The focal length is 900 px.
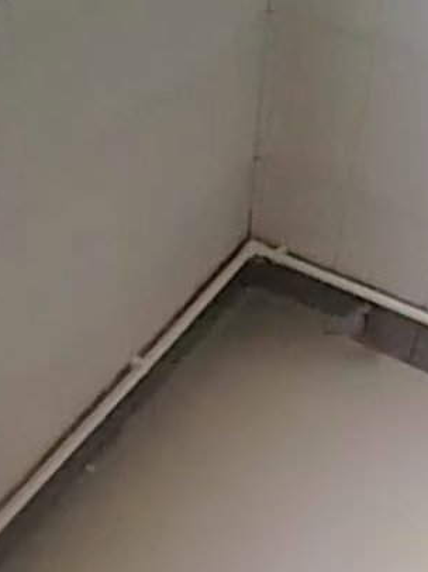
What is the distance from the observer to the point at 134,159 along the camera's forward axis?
170.2 cm

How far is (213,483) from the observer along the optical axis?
6.413 feet

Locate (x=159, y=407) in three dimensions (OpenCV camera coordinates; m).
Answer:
(-0.116, 0.261, 1.915)

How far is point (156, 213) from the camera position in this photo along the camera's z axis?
1841 millimetres

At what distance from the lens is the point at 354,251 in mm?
1895

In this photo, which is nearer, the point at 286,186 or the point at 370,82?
the point at 370,82

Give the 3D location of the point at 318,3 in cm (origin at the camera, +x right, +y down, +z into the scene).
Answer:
(17.0, -45.8, 151.2)

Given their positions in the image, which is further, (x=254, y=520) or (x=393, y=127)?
(x=254, y=520)

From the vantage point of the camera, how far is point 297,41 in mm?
1573

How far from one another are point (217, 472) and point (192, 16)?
3.218 feet

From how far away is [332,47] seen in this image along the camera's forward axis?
158.8 centimetres

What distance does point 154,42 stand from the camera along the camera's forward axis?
147.8 cm

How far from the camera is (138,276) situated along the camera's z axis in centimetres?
193.1

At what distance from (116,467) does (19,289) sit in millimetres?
420

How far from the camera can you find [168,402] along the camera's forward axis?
192.0cm

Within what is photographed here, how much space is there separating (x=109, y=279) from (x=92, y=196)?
234 millimetres

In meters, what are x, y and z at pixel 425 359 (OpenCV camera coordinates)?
(0.457, 0.161, 1.952)

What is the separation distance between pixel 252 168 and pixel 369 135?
0.24 metres

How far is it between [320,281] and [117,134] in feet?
2.01

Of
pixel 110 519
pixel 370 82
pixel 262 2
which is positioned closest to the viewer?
pixel 262 2

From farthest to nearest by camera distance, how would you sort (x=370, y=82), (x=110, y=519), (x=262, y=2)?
(x=110, y=519) → (x=370, y=82) → (x=262, y=2)

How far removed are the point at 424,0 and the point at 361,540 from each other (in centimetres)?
109.3
